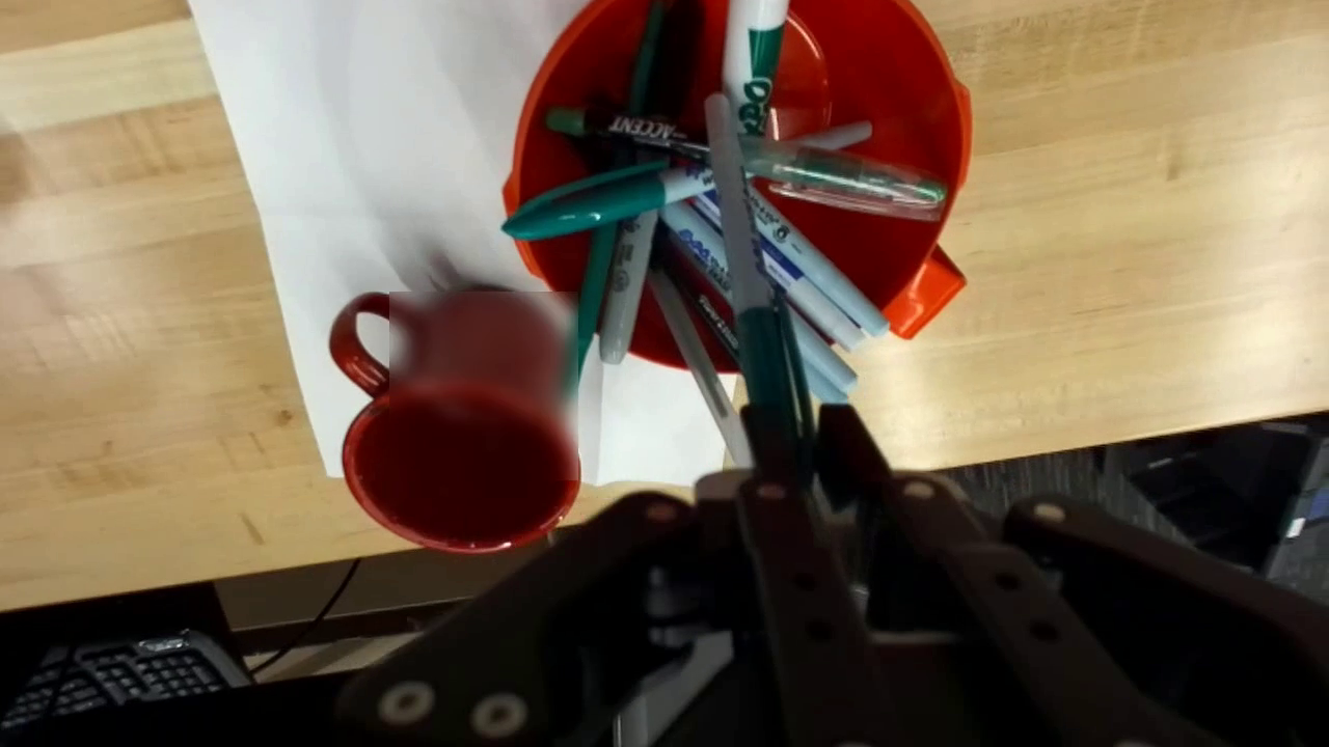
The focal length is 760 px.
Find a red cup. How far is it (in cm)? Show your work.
Location: (459, 452)
Edges: (442, 294), (471, 552)
Size in pixels = sqrt((471 - 442)**2 + (552 - 294)**2) = 260 px
Real size ~ 11.2 cm
Distance = focal length * real size / size in pixels = 760 * 11.2 / 260 = 32.7 cm
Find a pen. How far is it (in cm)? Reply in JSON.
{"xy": [667, 294], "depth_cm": 26.8}
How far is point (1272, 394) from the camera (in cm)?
39.7
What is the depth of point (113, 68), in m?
0.279
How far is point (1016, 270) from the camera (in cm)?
34.7
